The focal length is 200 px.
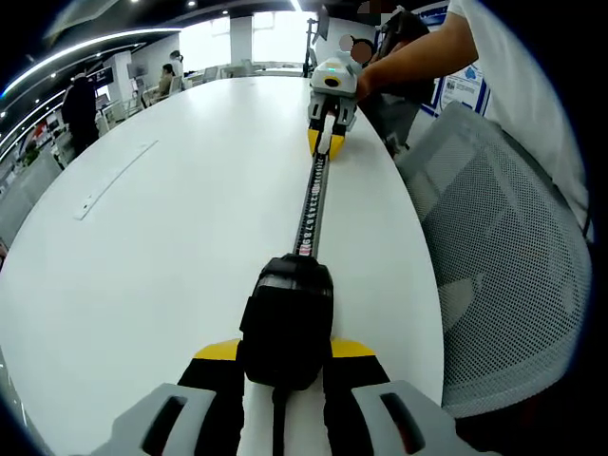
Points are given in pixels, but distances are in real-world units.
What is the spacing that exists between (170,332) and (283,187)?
23.2 centimetres

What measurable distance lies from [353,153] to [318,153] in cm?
8.5

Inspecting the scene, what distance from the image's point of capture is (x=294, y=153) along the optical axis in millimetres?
347

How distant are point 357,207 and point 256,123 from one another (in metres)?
0.365

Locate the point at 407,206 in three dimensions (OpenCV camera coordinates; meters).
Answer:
(0.179, -0.055, 0.280)

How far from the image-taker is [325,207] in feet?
0.857

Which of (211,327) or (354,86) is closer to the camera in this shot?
(211,327)

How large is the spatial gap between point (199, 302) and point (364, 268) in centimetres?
17.4

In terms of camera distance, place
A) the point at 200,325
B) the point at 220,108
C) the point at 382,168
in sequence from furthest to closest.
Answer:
the point at 220,108
the point at 382,168
the point at 200,325

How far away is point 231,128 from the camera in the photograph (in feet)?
1.383

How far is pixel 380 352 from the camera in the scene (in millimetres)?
153

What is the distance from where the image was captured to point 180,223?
0.753ft

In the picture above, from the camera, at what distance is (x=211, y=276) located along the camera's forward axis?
190 millimetres

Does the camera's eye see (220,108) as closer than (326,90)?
No

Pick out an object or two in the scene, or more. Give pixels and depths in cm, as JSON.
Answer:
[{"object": "case", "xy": [284, 317], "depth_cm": 9.4}]

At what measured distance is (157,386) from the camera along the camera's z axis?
11.5 centimetres

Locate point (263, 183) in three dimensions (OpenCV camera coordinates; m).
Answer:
(-0.044, -0.084, 0.284)

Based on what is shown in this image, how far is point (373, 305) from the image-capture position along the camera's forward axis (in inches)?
7.18
